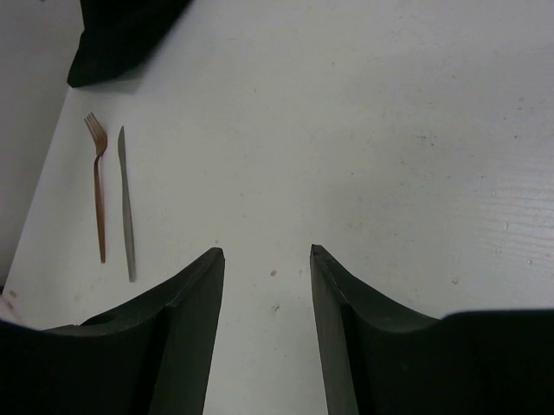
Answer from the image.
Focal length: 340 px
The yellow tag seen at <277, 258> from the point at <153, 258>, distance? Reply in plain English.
I can't see the yellow tag here.
From this vantage point, how far off is the knife? Reply in plain English.
The knife lies at roughly 16.2 inches from the camera.
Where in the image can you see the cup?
This photo doesn't show any cup.
